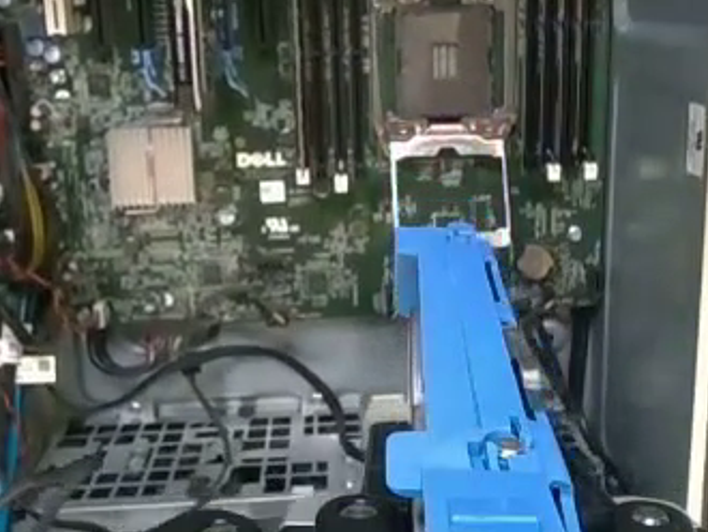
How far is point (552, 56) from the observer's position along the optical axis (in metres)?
0.45

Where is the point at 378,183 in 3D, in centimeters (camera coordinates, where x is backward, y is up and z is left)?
(-47.2, 4.6, -1.4)

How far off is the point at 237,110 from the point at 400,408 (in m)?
0.18

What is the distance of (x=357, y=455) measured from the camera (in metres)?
0.47

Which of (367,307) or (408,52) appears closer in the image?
(408,52)

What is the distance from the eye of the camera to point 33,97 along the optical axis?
1.485 feet

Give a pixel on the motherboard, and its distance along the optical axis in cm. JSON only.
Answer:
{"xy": [252, 101], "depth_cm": 45.8}

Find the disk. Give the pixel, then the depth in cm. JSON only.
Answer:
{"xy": [466, 312], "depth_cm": 18.4}

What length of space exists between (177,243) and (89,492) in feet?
0.45

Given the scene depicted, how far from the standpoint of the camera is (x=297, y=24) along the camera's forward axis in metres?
0.44

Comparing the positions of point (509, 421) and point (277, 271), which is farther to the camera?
point (277, 271)

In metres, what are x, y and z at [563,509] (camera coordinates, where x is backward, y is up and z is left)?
(-0.118, -0.033, -0.029)

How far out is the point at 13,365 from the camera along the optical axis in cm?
43.9

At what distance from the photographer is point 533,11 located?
0.45 m

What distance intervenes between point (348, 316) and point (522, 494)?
0.39m

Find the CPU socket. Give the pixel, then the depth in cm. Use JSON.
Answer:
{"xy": [447, 56], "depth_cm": 45.1}

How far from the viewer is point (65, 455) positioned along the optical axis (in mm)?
489

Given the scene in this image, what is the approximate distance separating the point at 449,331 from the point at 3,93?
294mm

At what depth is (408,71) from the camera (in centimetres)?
45.2
